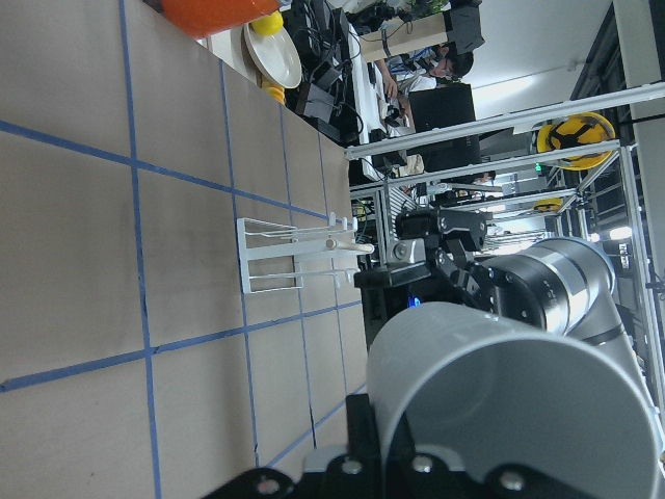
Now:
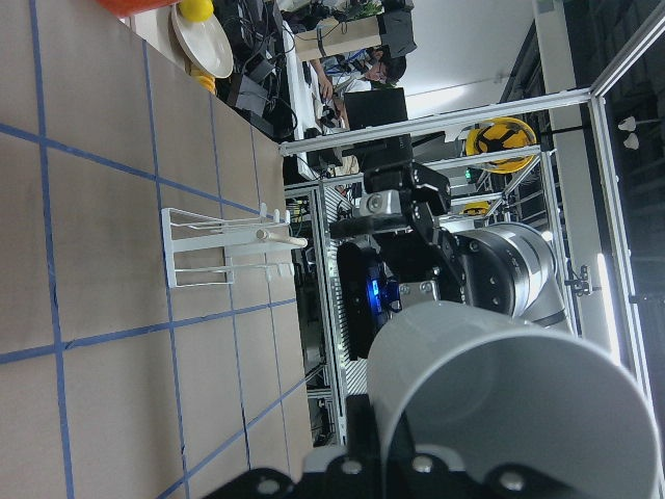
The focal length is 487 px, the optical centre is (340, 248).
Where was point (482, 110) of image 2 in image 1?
[555, 108]
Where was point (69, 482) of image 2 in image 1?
[157, 476]
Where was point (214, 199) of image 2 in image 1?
[284, 206]
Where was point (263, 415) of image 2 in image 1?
[330, 415]
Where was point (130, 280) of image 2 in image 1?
[209, 288]
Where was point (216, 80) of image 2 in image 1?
[286, 90]
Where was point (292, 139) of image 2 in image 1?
[358, 143]
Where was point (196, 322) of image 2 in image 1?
[268, 326]
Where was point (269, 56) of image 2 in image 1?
[336, 63]
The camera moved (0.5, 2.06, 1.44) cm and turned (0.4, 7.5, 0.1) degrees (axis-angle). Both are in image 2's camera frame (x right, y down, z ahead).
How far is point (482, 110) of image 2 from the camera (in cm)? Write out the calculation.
Same point in image 1: (555, 108)
Lens distortion: small
With the camera's turn undone = (555, 108) rotated by (-0.4, -7.5, -0.1) degrees = (482, 118)
Parallax in y = 118 - 110 = 8 px, too small to triangulate
Estimated depth ≈ 139.3 cm
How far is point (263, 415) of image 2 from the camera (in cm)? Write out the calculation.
Same point in image 1: (330, 415)
Lens distortion: small
With the camera's turn undone = (330, 415) rotated by (-0.4, -7.5, -0.1) degrees = (266, 421)
Parallax in y = 421 - 415 = 6 px, too small to triangulate
Estimated depth ≈ 107.5 cm
